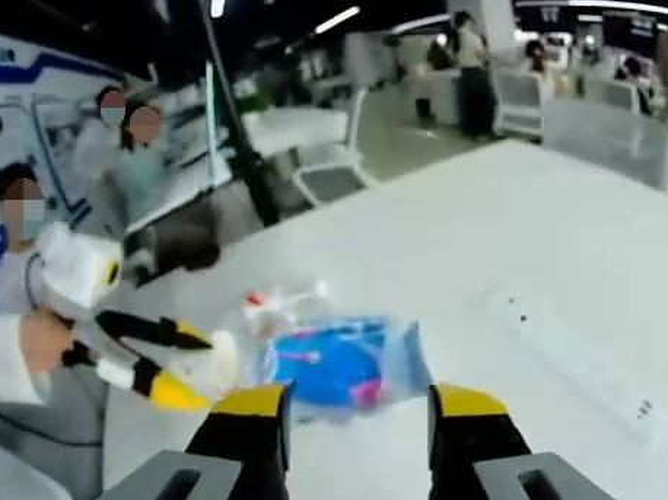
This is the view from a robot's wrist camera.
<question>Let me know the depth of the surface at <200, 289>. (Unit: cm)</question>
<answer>About 55.7 cm.</answer>
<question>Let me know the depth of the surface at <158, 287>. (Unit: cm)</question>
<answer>About 60.7 cm.</answer>
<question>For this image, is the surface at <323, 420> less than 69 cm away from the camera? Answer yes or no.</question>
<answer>Yes.</answer>
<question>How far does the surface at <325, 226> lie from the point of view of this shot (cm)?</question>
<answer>About 63.2 cm.</answer>
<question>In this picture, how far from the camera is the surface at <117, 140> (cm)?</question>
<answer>About 141.6 cm.</answer>
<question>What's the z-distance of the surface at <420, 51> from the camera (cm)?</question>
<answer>About 353.2 cm.</answer>
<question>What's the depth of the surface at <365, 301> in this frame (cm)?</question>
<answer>About 42.3 cm.</answer>
